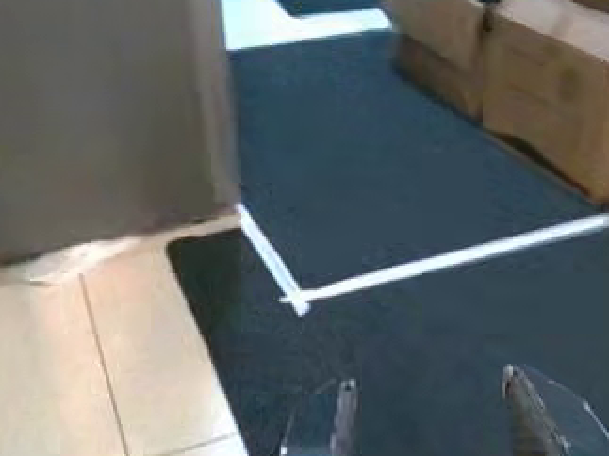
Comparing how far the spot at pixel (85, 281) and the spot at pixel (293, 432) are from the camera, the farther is the spot at pixel (85, 281).
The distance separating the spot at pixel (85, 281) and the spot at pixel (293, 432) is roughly 54.4 inches.
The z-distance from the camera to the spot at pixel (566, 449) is 3.2 inches.
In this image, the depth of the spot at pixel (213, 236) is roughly 59.5 inches.
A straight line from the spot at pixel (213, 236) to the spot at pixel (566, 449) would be 56.9 inches long.
